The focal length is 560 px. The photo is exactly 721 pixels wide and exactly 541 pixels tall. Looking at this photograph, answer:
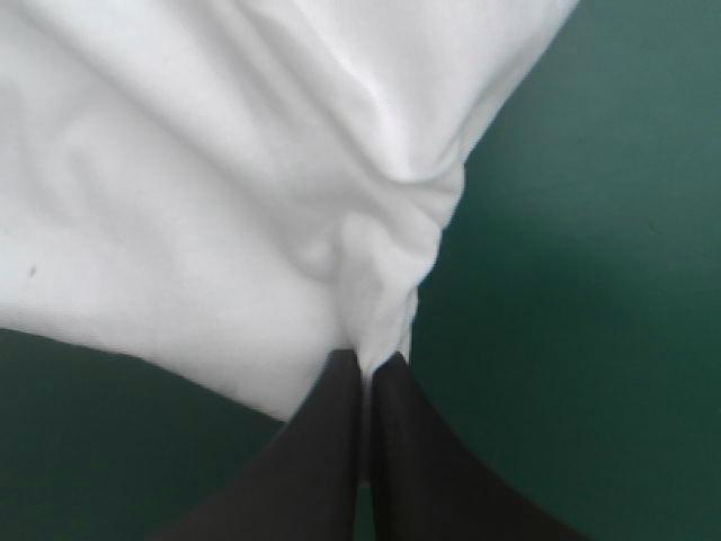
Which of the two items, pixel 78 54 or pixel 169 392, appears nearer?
pixel 78 54

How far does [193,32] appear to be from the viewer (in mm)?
122

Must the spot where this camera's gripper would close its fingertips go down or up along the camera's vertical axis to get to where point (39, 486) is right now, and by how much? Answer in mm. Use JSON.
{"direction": "down", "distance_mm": 40}

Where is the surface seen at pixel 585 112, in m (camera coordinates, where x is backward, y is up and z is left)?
(-0.128, 0.030, -0.052)

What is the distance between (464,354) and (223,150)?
0.261 feet

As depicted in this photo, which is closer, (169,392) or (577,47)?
(577,47)

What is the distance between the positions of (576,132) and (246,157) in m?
0.076

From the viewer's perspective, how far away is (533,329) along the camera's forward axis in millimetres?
143

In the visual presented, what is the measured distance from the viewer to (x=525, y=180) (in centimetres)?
13.4

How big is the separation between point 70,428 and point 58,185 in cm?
7.4

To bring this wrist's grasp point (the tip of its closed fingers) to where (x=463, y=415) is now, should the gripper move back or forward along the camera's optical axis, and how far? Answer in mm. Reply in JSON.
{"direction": "forward", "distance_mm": 28}

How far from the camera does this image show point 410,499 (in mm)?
68

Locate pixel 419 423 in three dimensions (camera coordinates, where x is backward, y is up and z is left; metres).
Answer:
(-0.088, -0.028, -0.009)

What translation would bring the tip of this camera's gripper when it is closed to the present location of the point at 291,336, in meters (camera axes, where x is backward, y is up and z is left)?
(-0.012, 0.010, 0.018)

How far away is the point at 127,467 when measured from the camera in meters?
0.164

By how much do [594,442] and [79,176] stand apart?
14.7 cm

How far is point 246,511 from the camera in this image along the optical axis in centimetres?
6.4

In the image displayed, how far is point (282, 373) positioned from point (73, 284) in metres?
0.056

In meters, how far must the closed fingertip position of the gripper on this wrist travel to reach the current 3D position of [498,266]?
0.046

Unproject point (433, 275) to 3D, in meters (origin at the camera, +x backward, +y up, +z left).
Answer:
(-0.142, -0.008, -0.019)

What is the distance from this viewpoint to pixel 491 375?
147mm

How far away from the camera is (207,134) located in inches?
4.95

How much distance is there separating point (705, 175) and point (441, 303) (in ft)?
0.222

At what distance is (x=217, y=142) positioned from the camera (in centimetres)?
12.6
